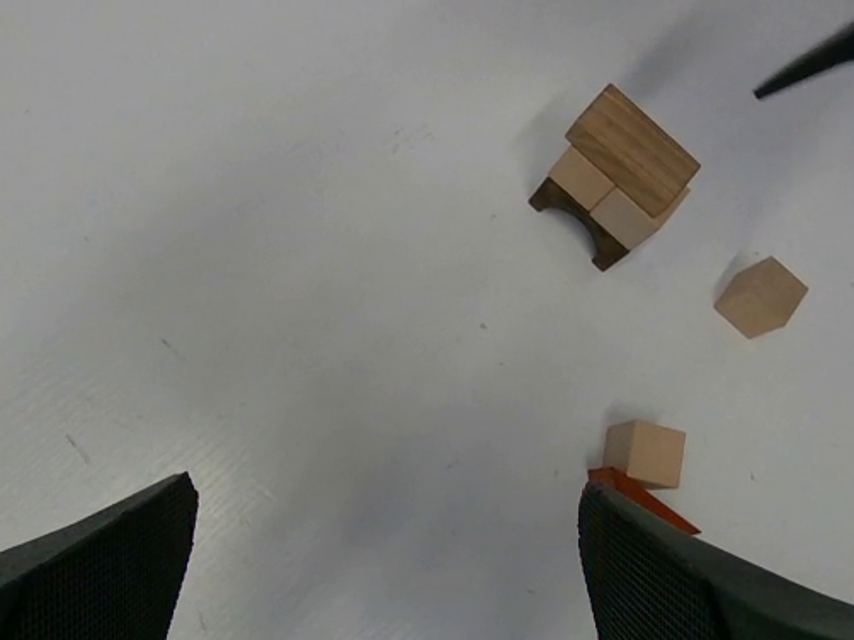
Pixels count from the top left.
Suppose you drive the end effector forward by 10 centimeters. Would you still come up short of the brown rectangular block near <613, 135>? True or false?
True.

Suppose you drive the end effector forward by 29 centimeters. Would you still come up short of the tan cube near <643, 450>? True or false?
False.

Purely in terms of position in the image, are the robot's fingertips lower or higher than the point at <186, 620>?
Higher.

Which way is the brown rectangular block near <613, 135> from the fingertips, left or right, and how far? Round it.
Right: 0.10 meters.

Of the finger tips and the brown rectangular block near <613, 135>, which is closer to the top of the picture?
The brown rectangular block near <613, 135>.

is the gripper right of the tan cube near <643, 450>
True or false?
False.

